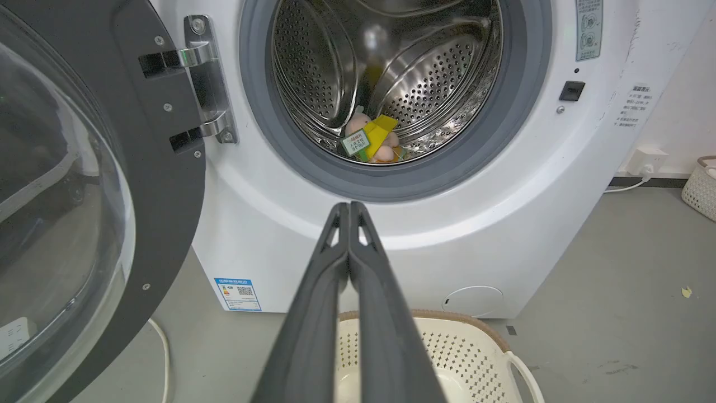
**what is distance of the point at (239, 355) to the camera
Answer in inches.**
20.6 inches

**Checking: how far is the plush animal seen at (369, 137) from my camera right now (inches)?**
20.4 inches

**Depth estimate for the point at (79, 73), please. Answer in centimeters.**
19.3 centimeters

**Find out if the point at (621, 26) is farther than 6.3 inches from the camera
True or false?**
True

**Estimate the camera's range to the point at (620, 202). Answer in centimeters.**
89.3 centimeters

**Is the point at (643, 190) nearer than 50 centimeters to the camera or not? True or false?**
False

